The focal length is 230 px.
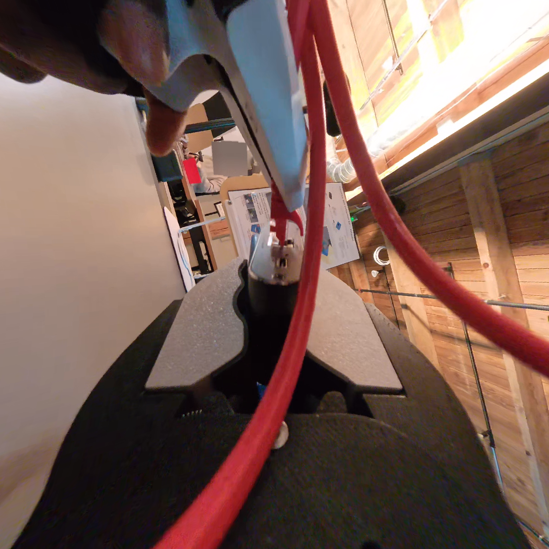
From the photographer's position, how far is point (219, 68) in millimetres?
83

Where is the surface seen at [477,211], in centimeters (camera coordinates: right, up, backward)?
(191.5, 59.2, -217.4)

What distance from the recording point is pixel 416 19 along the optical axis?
2.081 metres

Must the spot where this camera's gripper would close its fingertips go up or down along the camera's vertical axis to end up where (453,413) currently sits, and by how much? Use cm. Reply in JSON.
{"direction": "down", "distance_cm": 4.3}

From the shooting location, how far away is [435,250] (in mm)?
3031

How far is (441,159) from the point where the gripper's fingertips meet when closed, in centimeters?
252.8

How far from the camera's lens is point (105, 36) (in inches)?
2.29

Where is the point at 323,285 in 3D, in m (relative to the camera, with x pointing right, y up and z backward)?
(0.022, -0.005, -0.103)

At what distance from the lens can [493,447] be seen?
9.699ft

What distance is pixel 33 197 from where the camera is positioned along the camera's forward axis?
0.493 ft

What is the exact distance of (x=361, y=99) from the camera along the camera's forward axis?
3.277m

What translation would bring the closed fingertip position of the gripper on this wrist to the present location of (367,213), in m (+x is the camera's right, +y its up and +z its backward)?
(1.651, 1.086, -3.965)

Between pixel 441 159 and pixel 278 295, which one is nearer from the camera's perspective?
pixel 278 295

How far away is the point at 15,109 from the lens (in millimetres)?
156

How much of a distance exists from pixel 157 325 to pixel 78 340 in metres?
0.121

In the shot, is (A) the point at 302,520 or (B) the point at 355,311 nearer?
(A) the point at 302,520

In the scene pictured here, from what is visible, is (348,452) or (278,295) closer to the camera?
(348,452)

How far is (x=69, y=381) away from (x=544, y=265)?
3.138 meters

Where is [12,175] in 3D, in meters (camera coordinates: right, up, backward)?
(-0.158, 0.060, -0.139)

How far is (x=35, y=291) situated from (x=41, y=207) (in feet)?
0.207

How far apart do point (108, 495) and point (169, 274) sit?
0.449m

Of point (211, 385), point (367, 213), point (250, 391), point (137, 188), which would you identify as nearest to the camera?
point (211, 385)

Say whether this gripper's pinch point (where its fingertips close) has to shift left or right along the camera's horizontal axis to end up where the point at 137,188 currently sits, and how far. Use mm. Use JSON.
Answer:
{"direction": "left", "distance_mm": 230}

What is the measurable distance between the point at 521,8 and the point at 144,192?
7.028ft

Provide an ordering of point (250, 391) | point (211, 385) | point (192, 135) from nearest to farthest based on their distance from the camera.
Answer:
point (211, 385), point (250, 391), point (192, 135)

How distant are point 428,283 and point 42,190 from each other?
0.771 ft

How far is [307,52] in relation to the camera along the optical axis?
2.94 inches
